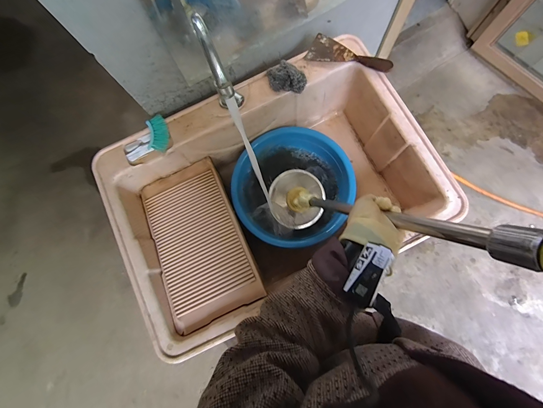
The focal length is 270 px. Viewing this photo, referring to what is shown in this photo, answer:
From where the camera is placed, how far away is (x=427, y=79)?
153.5 centimetres

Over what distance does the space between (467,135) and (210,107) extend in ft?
4.793

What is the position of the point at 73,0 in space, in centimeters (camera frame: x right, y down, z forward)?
(-31.6, -32.3, 42.7)

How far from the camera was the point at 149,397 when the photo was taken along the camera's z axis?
51.59 inches

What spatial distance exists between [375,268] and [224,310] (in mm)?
447

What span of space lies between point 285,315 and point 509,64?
1.886 metres

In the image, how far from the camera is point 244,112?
2.310 ft

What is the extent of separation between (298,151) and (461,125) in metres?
1.185

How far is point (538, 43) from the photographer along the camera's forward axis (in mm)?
1272

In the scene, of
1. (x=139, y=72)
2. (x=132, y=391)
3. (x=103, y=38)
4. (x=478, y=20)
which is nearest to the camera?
(x=103, y=38)

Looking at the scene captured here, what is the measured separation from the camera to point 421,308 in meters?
1.305

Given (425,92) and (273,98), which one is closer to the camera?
(273,98)

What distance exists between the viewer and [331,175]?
84.5 centimetres

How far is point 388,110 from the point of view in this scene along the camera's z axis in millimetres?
679

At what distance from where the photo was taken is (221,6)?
0.552 m

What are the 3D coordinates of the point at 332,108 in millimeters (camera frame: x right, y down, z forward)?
(198, -306, 862)

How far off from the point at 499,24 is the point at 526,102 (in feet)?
1.464

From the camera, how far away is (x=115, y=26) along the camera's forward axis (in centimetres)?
49.4

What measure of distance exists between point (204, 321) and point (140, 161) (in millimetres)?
432

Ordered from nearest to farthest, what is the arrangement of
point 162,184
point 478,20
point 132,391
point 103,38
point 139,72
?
point 103,38
point 139,72
point 162,184
point 132,391
point 478,20

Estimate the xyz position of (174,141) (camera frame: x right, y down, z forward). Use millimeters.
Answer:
(-252, -162, 692)

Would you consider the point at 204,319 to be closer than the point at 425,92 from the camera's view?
Yes

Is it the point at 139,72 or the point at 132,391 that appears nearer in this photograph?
the point at 139,72
